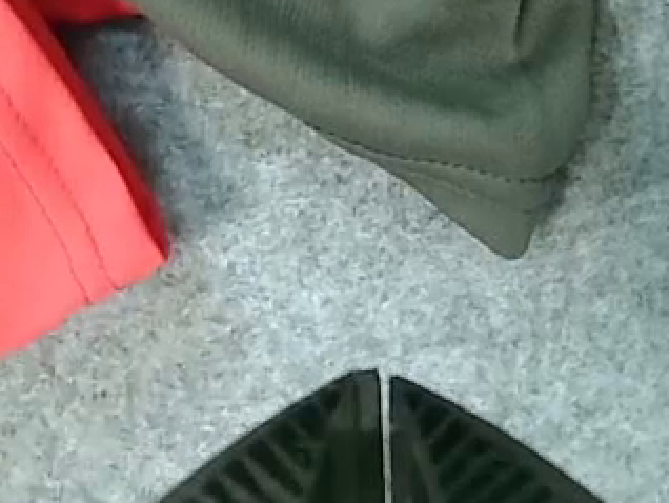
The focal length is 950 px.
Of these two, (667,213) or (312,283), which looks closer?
(667,213)

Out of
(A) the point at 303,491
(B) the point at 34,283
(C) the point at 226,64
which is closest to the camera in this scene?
(A) the point at 303,491

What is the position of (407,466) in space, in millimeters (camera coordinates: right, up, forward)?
(9, -27, 119)

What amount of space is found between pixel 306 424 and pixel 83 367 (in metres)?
0.11

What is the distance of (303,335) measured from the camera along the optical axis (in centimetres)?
20.4

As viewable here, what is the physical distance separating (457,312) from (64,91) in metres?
0.09

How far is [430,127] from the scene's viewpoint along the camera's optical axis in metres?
0.16

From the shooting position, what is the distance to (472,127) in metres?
0.16

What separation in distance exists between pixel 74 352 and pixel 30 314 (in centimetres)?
3.2

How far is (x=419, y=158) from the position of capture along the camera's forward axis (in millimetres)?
166

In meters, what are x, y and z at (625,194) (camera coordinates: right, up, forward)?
(0.057, 0.011, 0.181)

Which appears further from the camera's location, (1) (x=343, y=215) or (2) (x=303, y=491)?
(1) (x=343, y=215)

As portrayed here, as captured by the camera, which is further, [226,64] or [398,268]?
[398,268]

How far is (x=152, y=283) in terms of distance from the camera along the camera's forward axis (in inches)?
8.41

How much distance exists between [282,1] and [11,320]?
0.08m

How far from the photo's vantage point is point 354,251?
0.653 ft

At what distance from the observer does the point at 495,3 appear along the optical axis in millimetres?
168

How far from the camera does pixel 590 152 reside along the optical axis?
0.18 metres

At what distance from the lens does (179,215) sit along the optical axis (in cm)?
21.0

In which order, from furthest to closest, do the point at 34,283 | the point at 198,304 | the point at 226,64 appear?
the point at 198,304
the point at 34,283
the point at 226,64

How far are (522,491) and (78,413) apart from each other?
14.2cm

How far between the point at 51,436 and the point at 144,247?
2.50 inches

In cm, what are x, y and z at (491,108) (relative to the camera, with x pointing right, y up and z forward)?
(2.7, 2.5, 16.4)
